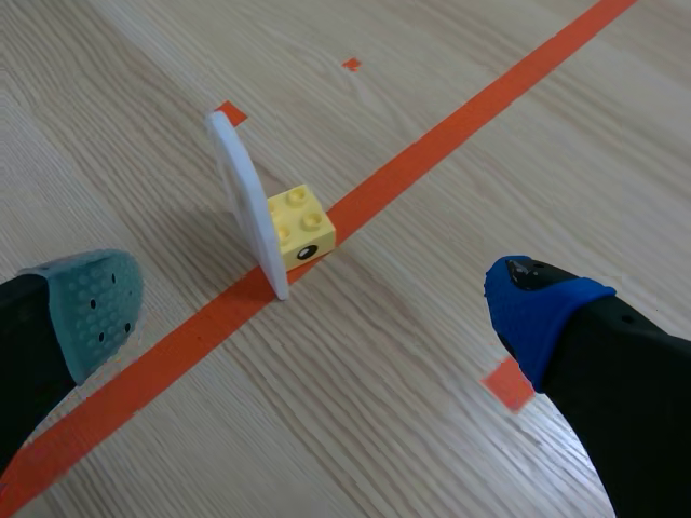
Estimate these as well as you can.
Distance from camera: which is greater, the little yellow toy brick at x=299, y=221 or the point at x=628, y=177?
The point at x=628, y=177.
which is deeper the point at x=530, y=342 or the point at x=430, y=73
The point at x=430, y=73.
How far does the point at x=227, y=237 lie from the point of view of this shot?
21.8cm.
